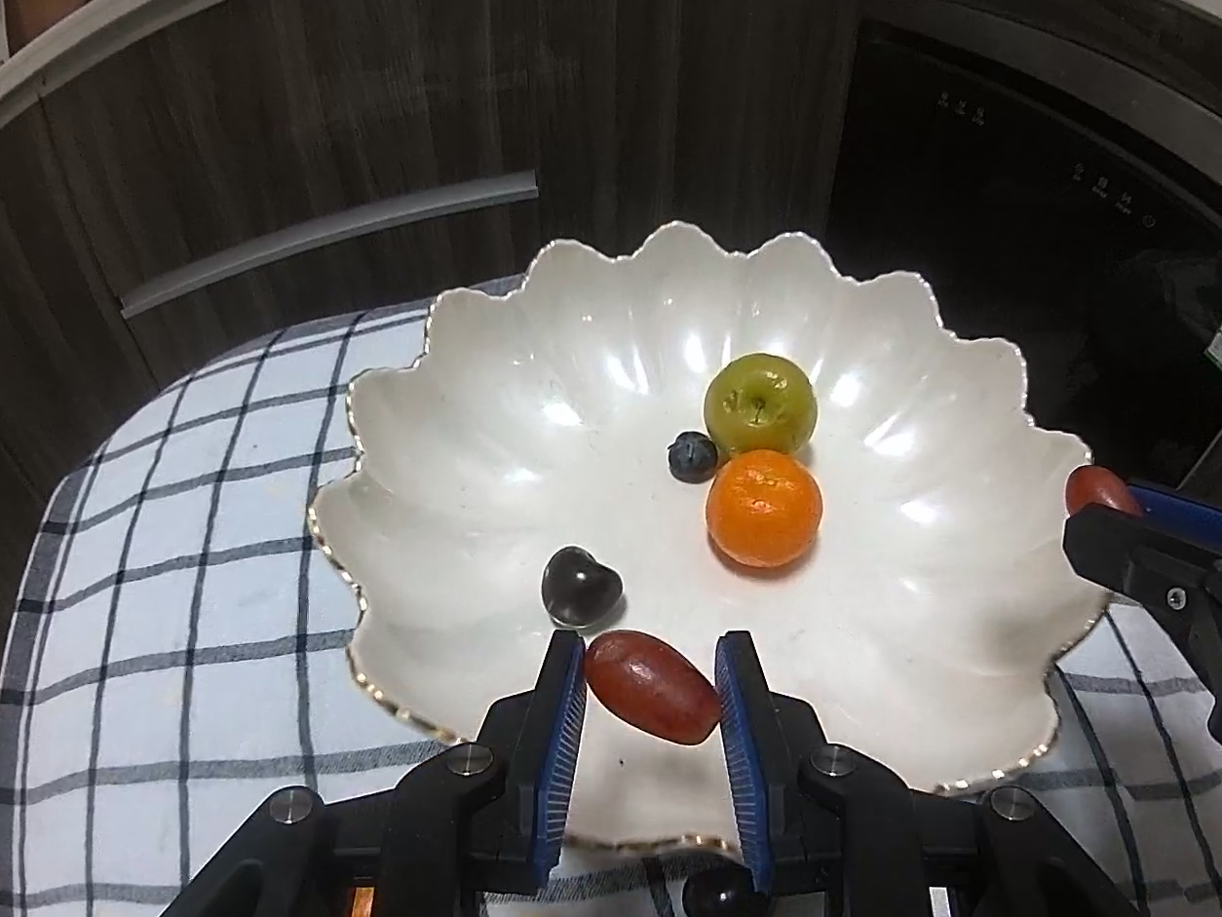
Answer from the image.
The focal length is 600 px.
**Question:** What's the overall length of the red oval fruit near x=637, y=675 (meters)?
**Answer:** 0.030 m.

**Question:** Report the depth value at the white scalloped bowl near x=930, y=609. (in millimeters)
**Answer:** 212 mm.

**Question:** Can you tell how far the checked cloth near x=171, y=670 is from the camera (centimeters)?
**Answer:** 19.3 cm.

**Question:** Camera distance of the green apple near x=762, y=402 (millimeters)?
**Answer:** 234 mm.

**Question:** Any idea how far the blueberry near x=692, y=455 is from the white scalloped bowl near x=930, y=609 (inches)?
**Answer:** 4.6 in.

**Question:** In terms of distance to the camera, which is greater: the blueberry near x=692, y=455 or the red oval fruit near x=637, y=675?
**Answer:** The blueberry.

